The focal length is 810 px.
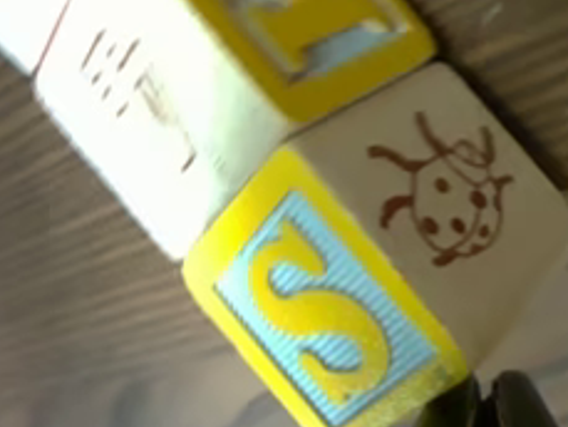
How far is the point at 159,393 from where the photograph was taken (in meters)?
0.20

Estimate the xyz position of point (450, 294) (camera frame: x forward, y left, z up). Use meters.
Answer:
(0.091, -0.019, -0.009)

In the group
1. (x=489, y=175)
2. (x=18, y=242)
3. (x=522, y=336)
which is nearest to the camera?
(x=489, y=175)

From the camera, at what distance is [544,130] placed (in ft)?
0.34

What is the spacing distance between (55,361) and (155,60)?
13.2 centimetres

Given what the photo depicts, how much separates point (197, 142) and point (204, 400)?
0.331 feet

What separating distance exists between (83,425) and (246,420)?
5.9 cm

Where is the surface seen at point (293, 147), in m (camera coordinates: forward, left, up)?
(0.090, -0.001, 0.007)

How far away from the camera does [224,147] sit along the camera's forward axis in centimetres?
9.7

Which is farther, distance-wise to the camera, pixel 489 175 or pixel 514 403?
pixel 489 175

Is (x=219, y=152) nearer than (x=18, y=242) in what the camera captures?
Yes

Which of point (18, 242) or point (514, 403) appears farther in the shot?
point (18, 242)

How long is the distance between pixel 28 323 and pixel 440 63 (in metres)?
0.14

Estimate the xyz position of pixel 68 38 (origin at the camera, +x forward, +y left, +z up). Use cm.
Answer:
(10.7, 2.6, 2.2)

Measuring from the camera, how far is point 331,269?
0.309ft

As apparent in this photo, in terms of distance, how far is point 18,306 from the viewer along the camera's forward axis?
0.21m

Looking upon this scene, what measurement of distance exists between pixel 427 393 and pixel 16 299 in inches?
5.44

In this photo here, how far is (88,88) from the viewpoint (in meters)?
0.11

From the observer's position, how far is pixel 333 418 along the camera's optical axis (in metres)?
0.10

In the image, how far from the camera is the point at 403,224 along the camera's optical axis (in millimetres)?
92

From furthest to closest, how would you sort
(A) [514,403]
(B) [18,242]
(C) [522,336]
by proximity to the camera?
(B) [18,242]
(C) [522,336]
(A) [514,403]

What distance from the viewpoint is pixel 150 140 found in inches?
4.16
